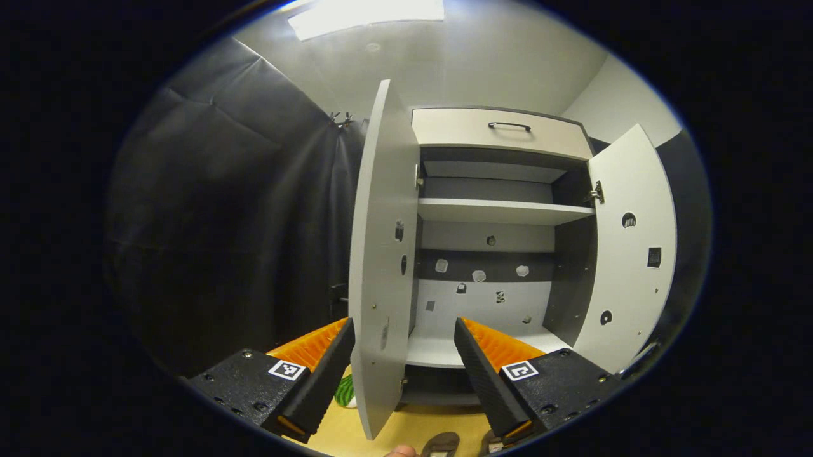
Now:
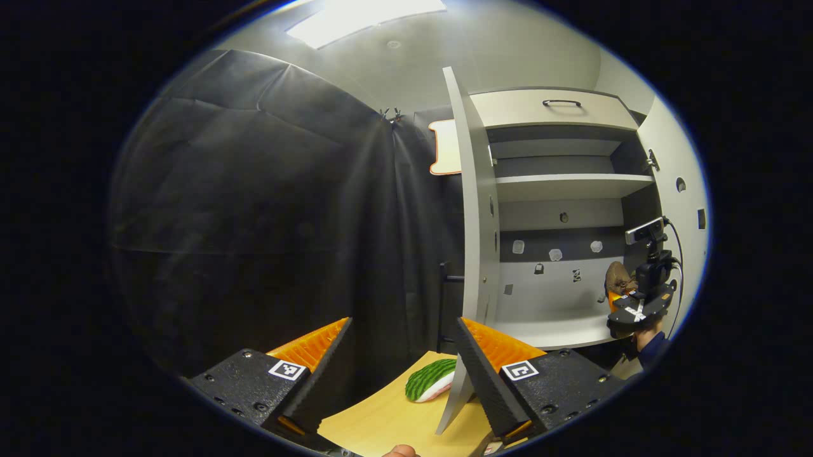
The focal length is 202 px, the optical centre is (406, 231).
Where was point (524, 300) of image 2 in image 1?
[444, 317]
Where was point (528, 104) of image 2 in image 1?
[473, 124]
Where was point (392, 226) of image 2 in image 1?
[318, 233]
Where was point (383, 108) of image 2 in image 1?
[335, 111]
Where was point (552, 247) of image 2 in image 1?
[477, 268]
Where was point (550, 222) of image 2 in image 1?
[477, 244]
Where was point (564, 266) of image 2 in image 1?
[487, 287]
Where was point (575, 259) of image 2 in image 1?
[499, 281]
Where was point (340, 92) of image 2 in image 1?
[295, 91]
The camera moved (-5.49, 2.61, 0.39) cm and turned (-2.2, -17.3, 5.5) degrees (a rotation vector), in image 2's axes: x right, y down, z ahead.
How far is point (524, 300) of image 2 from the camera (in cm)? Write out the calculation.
Match in image 1: (444, 317)
Lens distortion: too large to triangulate
Depth by eye ≈ 58.0 cm
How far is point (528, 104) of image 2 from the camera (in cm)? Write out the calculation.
Match in image 1: (473, 124)
Lens distortion: too large to triangulate
Depth by eye ≈ 36.0 cm
